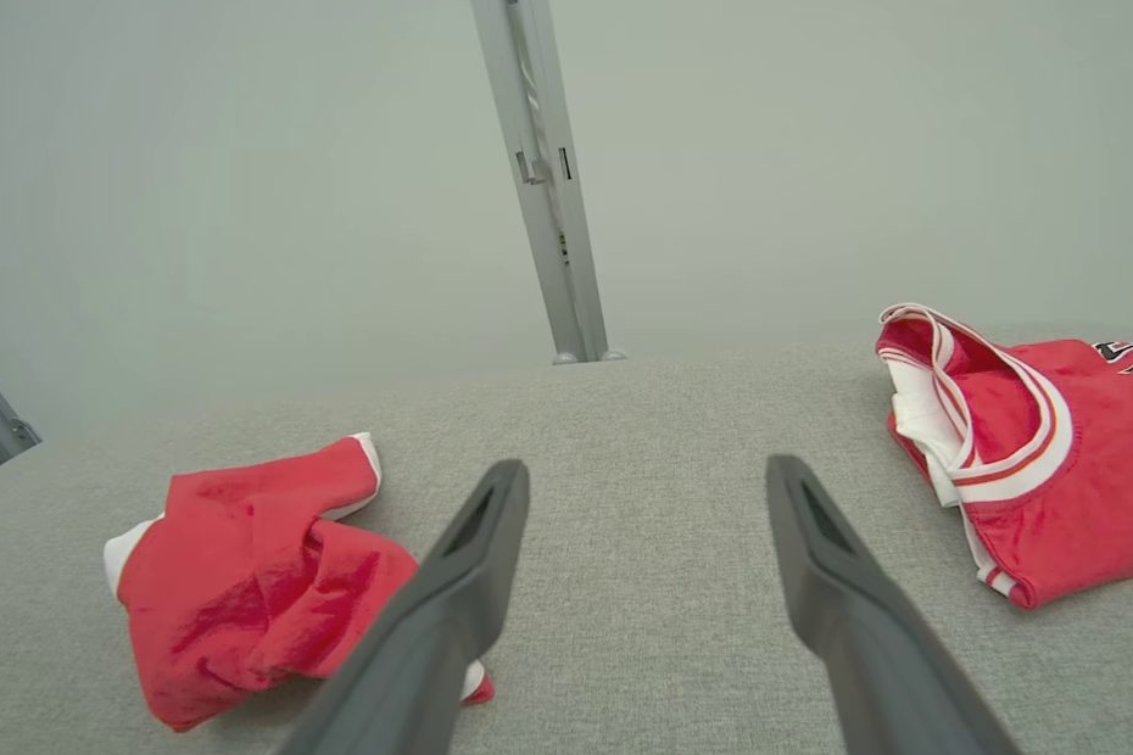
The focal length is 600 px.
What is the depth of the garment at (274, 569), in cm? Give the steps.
Physical size ≈ 10.3 cm
Opposite edges: (129, 621), (375, 534)
Size in pixels = √((375 − 129)² + (621 − 534)²) = 261 px
Distance = focal length × physical size / size in pixels = 600 × 10.3 / 261 = 23.7 cm
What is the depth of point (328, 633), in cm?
23.8
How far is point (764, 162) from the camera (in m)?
0.672
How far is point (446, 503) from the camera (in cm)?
36.4
